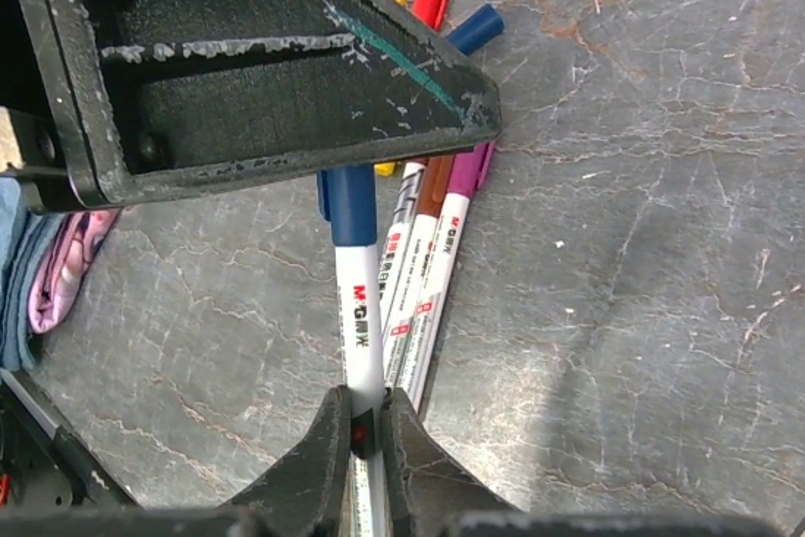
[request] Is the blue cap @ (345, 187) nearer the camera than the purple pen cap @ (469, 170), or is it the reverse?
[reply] blue cap
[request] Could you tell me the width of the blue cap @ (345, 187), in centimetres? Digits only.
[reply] 1.3
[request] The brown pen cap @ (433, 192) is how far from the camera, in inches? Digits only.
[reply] 9.2
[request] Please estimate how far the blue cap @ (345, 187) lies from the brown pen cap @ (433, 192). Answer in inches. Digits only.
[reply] 4.6
